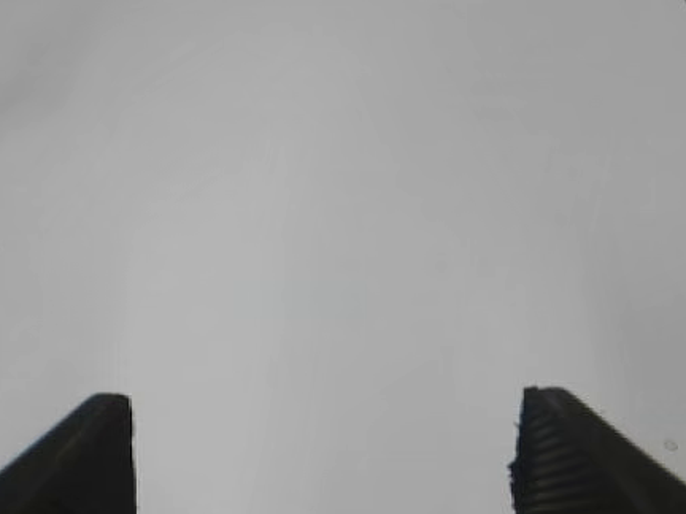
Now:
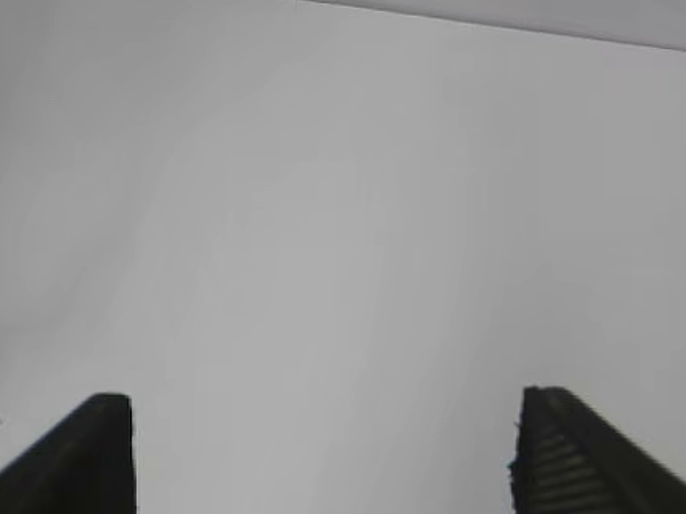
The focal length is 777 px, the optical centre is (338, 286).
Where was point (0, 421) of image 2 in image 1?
out of view
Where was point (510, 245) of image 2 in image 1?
[418, 22]
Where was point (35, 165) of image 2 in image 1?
out of view
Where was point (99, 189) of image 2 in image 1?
[65, 1]
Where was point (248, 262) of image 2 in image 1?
[204, 40]
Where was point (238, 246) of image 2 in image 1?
[194, 31]
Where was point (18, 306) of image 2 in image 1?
[1, 74]
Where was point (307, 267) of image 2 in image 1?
[255, 41]
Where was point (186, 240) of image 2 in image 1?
[148, 28]
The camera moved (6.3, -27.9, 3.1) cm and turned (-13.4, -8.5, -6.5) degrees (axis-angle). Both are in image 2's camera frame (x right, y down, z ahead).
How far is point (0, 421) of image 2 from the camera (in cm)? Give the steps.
Match in image 1: out of view, so can't triangulate
Depth by eye ≈ 41.9 cm
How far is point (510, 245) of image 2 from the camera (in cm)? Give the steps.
Match in image 1: (418, 22)
Lens distortion: small
With the camera's turn undone = (418, 22) rotated by (13.4, 8.5, 6.5) degrees = (600, -195)
Disparity in y = -195 − 245 = -440 px
Pixels from centre = -195 − 286 = -481 px
Depth = (focal length × move down − pixels from centre × move ahead) / disparity = (777 × (-27.9) − (-481) × 3.1) / (-440) = (-21678.3 − (-1491.1)) / (-440) = -20187.2 / (-440) = 45.9 cm
